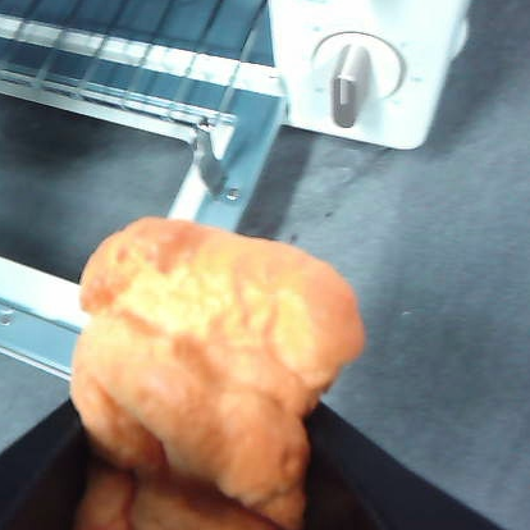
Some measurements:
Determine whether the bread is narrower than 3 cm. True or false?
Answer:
False
